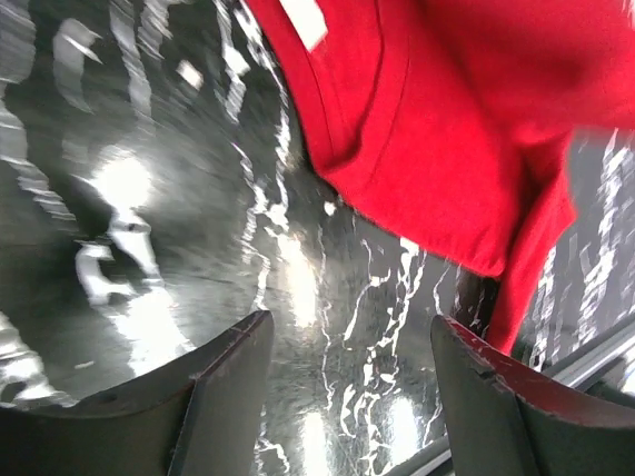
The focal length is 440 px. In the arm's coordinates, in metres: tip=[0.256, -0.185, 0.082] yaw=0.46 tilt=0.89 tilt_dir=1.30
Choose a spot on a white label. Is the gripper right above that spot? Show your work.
White label: pixel (307, 25)
Going straight down, the gripper lands at: (247, 277)
Offset right in the image ~ 0.030 m
Offset up in the image ~ 0.114 m
Image right, in the arm's axes = (cos(yaw), sin(yaw)) = (cos(0.46), sin(0.46)) = (0.896, 0.444)
Image up, in the arm's axes = (-sin(yaw), cos(yaw)) = (-0.444, 0.896)
Move = offset right * image right + offset up * image up = 0.030 * (0.896, 0.444) + 0.114 * (-0.444, 0.896) = (-0.024, 0.115) m
Target = tip + move = (0.256, -0.185) + (-0.024, 0.115) = (0.232, -0.070) m
Distance to move = sqrt((-0.024)**2 + 0.115**2) = 0.117 m
Lined up (within 0.02 m)? 0.117 >= 0.02, so no
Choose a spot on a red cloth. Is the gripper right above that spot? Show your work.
Red cloth: pixel (440, 108)
Going straight down, the gripper lands at: (247, 277)
Offset right in the image ~ 0.128 m
Offset up in the image ~ 0.086 m
Image right, in the arm's axes = (cos(yaw), sin(yaw)) = (cos(0.46), sin(0.46)) = (0.896, 0.444)
Image up, in the arm's axes = (-sin(yaw), cos(yaw)) = (-0.444, 0.896)
Move = offset right * image right + offset up * image up = 0.128 * (0.896, 0.444) + 0.086 * (-0.444, 0.896) = (0.077, 0.134) m
Target = tip + move = (0.256, -0.185) + (0.077, 0.134) = (0.333, -0.051) m
Distance to move = sqrt(0.077**2 + 0.134**2) = 0.155 m
Lined up (within 0.02 m)? 0.155 >= 0.02, so no
